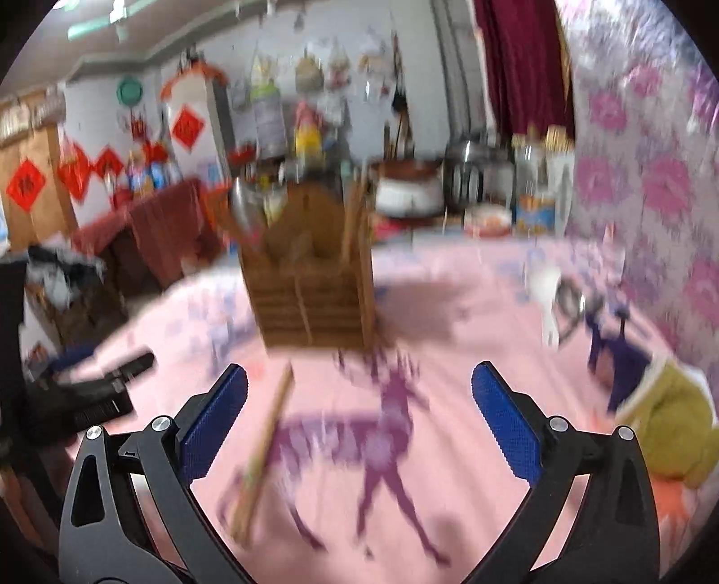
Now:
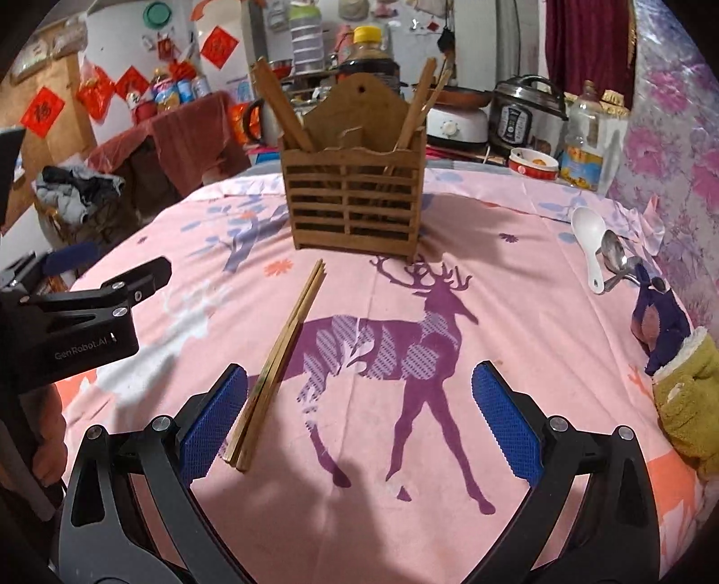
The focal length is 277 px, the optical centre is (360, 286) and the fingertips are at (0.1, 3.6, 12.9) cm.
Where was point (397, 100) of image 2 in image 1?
[338, 210]
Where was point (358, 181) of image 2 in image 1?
[313, 287]
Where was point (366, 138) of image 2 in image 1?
[315, 245]
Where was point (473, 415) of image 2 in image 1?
[425, 489]
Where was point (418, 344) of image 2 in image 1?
[375, 434]
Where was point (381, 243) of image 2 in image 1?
[339, 339]
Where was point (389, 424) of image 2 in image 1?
[354, 501]
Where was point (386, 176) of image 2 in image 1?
[335, 281]
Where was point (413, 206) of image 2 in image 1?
[361, 305]
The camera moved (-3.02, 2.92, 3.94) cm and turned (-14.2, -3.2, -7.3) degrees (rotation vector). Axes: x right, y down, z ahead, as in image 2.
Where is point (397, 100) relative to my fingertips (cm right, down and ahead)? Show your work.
Same point in image 1: (338, 210)
Lens distortion: too large to triangulate
Depth by eye ≈ 24.5 cm
Right of the camera ≈ 4.0 cm
Down from the camera ≈ -19.8 cm
Offset = (right, down, depth) − fingertips = (4.0, -19.8, 24.5) − (0.1, 3.6, 12.9) = (3.9, -23.4, 11.6) cm
Between the fingers? no
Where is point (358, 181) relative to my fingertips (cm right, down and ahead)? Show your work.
Same point in image 1: (313, 287)
Lens distortion: too large to triangulate
Depth by eye ≈ 26.0 cm
Right of the camera ≈ -0.1 cm
Down from the camera ≈ -10.4 cm
Offset = (right, down, depth) − fingertips = (-0.1, -10.4, 26.0) − (0.1, 3.6, 12.9) = (-0.2, -14.0, 13.1) cm
Between the fingers? no
